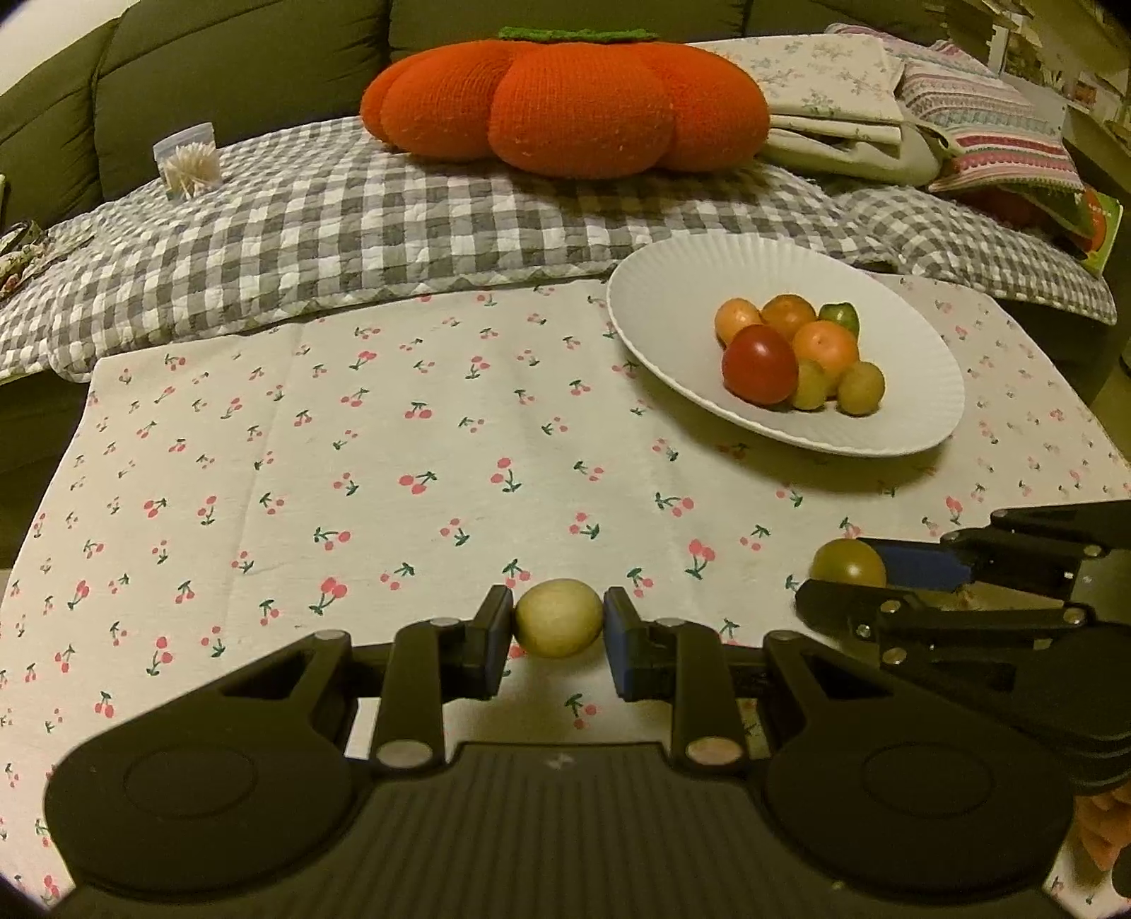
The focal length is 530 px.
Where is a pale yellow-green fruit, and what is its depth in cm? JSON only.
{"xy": [559, 617], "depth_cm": 14.4}
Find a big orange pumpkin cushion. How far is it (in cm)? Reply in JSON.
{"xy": [559, 109], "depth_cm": 28.2}
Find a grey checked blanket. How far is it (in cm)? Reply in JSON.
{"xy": [319, 218], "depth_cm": 31.5}
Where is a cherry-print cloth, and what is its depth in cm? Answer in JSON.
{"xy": [359, 470], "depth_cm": 23.9}
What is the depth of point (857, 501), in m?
0.225
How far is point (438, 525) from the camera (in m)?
0.219
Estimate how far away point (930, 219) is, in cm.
40.5
